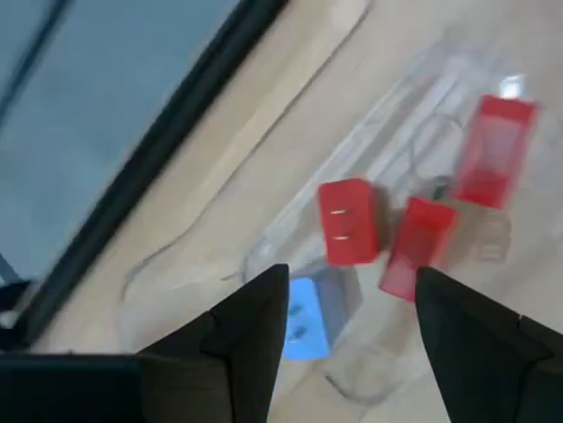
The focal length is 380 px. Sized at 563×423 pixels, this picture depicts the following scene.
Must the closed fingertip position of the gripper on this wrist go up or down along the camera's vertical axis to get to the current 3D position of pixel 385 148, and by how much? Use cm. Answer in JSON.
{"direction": "up", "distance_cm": 6.1}

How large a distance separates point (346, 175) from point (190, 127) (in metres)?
0.125

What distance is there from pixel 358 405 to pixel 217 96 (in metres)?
0.243

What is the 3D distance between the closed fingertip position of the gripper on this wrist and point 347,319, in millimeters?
163

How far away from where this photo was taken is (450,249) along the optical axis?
232mm

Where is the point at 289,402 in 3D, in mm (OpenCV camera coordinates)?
(6, 140, 278)

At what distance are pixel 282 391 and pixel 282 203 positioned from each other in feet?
0.455

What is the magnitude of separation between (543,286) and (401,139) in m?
0.125

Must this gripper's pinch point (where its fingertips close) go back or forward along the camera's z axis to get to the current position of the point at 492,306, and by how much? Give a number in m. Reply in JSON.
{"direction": "back", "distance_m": 0.033}

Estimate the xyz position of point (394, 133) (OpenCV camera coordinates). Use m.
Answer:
(0.074, -0.051, 0.242)

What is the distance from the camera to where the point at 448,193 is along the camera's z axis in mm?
231

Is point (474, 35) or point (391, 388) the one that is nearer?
point (474, 35)

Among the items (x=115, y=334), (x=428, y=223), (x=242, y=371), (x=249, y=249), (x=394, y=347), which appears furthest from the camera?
(x=115, y=334)

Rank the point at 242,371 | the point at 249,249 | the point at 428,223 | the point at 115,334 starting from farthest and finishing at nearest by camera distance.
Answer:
the point at 115,334, the point at 249,249, the point at 428,223, the point at 242,371

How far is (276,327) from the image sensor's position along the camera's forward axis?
0.290ft

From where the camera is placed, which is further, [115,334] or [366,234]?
[115,334]

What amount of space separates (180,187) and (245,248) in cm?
7.1

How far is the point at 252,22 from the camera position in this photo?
266 millimetres

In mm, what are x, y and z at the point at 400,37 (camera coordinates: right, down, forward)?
(77, -112, 238)

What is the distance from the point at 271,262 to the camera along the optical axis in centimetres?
27.8

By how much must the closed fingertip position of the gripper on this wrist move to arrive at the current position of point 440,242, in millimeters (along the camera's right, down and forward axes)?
(62, -4, 81)

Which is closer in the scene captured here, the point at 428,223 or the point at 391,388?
the point at 428,223

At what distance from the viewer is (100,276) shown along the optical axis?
33.5cm

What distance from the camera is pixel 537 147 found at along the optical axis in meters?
0.212

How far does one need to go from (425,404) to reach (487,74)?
8.46 inches

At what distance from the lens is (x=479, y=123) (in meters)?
0.181

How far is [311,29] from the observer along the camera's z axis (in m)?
0.259
